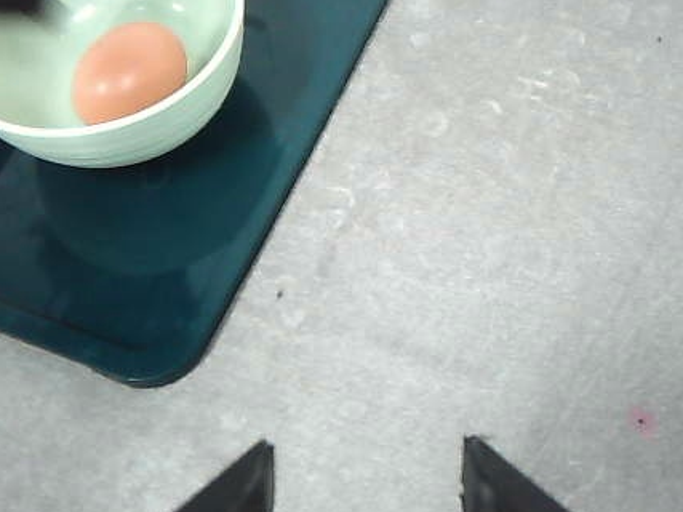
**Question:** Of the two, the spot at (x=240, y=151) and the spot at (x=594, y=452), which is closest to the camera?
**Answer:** The spot at (x=594, y=452) is closest.

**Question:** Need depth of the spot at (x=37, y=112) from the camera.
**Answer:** It's about 335mm away.

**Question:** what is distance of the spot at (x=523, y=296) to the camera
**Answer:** Maybe 313mm.

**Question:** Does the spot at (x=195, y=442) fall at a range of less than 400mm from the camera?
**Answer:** yes

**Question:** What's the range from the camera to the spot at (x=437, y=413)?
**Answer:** The depth is 290mm.

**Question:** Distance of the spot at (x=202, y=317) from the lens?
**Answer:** Around 309mm.

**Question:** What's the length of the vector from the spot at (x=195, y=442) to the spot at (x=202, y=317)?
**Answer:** About 52mm apart.

